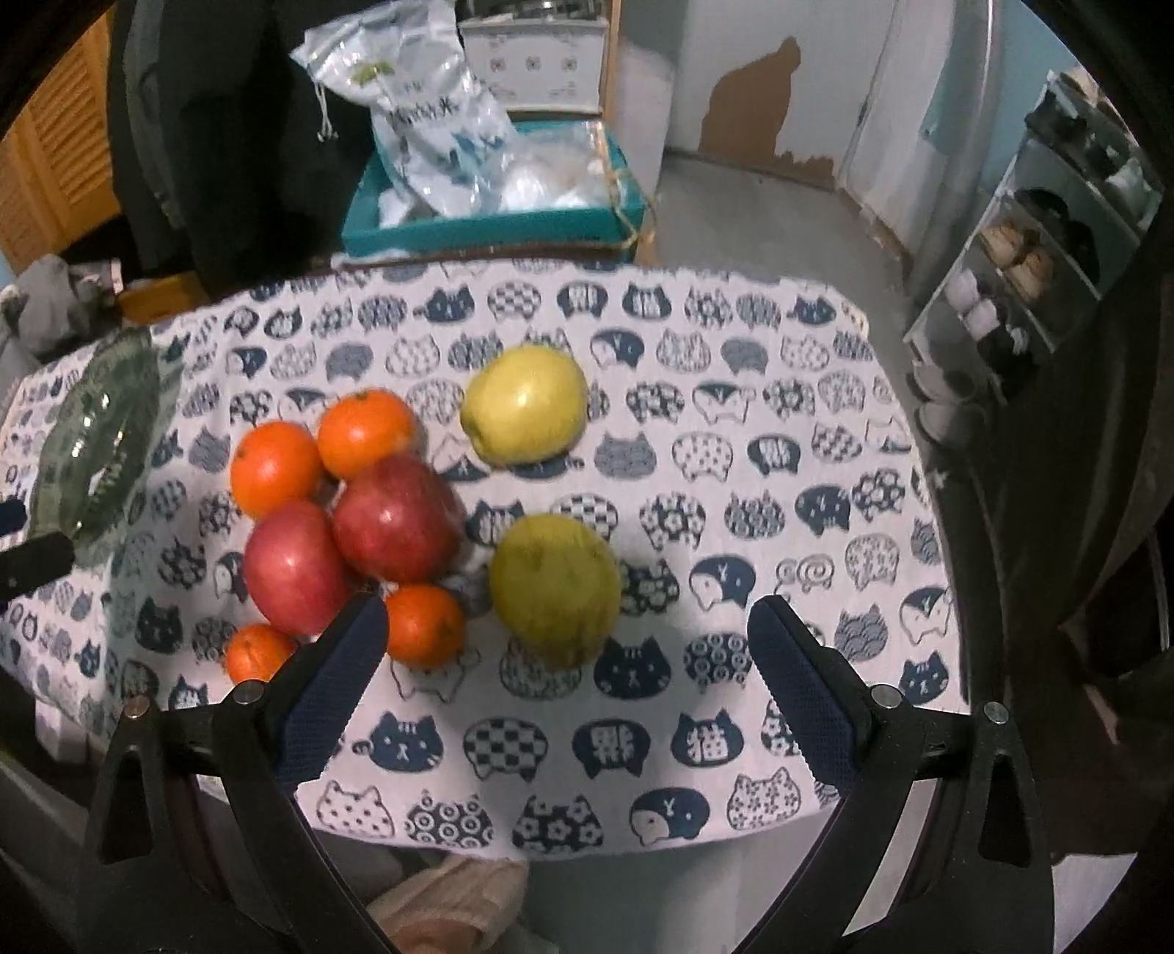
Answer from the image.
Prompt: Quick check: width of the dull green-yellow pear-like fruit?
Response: Around 6.6 cm across.

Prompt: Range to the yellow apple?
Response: 24.7 cm, roughly.

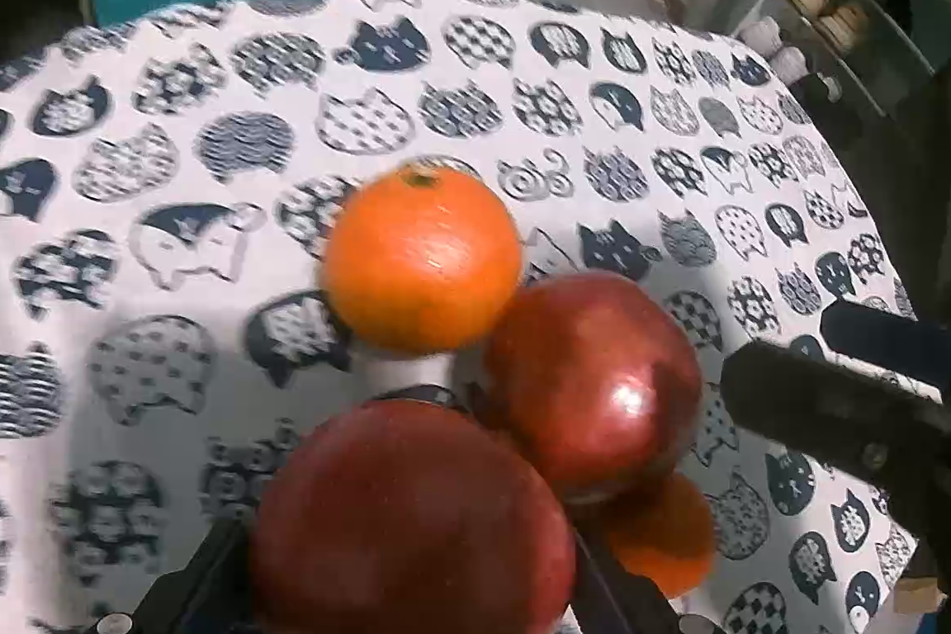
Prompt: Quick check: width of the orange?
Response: Around 5.8 cm across.

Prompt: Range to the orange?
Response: 13.4 cm, roughly.

